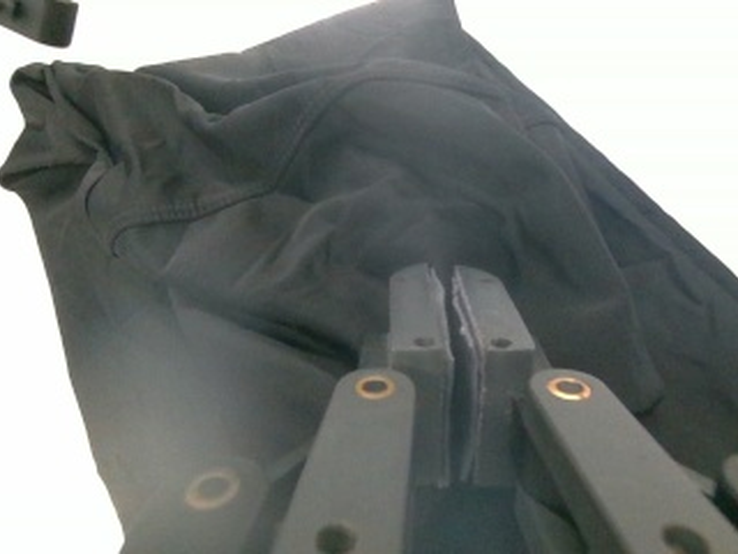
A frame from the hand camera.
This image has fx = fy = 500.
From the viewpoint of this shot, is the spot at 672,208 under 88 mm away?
No
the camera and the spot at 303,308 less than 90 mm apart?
No
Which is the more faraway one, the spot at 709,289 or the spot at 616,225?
The spot at 616,225
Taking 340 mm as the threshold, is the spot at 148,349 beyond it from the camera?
No
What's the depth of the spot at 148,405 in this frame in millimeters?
Around 150 mm
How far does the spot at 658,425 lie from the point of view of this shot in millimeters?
Around 113 mm
